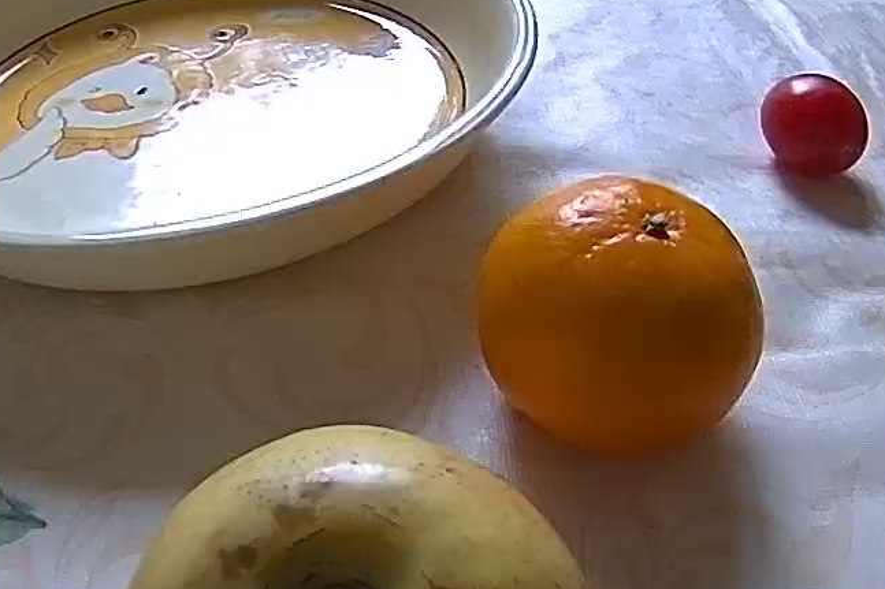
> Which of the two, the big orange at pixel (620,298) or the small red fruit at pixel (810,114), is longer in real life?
The big orange.
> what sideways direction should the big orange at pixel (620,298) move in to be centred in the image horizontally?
Left.
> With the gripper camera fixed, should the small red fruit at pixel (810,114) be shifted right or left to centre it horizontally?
Left.
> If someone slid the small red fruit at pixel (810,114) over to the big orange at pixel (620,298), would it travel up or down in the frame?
Down.
